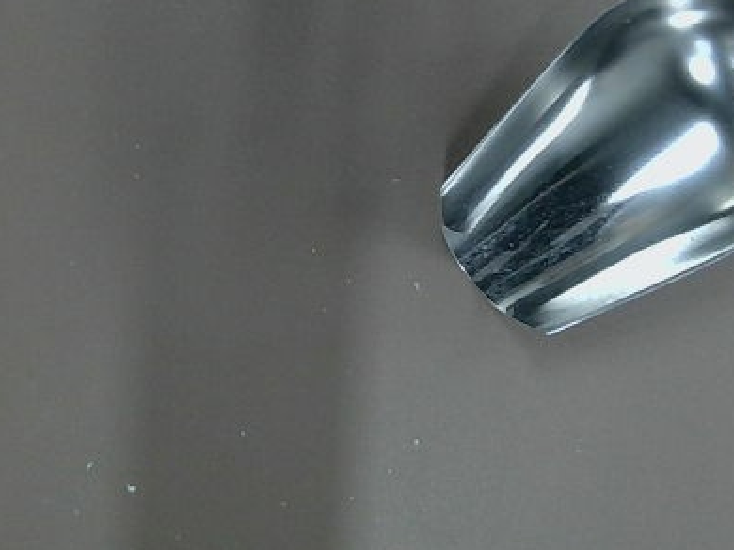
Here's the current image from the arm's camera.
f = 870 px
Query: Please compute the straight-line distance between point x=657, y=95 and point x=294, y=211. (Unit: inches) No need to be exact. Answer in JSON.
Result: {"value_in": 6}
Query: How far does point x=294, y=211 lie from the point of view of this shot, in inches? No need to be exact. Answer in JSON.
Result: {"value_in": 14}
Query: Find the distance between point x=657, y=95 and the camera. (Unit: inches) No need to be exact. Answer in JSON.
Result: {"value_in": 12}
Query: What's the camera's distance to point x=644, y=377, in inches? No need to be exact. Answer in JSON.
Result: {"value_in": 13}
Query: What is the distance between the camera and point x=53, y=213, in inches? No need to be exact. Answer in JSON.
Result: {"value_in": 14}
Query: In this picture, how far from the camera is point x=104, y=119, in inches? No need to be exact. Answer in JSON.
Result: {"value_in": 14}
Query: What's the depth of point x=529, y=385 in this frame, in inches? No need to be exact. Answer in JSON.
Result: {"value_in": 14}
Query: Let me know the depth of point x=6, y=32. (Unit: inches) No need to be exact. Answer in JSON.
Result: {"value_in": 14}
